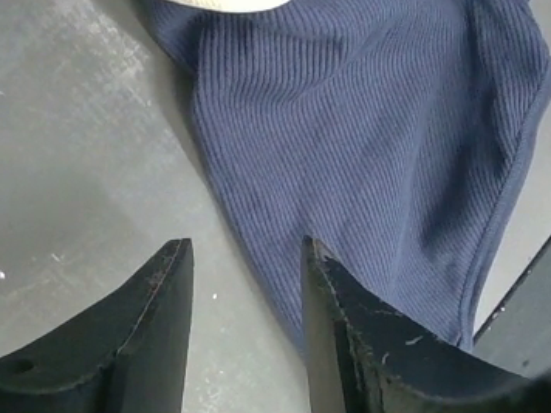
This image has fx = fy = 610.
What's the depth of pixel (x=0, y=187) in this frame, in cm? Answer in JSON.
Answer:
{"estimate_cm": 16.6}
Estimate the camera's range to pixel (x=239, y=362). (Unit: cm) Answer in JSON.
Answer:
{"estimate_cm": 22.8}
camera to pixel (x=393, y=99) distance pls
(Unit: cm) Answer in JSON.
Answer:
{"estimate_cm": 23.4}
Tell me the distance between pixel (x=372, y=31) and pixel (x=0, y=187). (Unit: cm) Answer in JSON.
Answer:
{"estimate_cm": 13.7}
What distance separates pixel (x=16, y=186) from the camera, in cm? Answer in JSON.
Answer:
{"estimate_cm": 16.8}
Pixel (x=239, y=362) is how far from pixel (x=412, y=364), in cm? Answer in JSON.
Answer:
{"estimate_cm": 15.9}
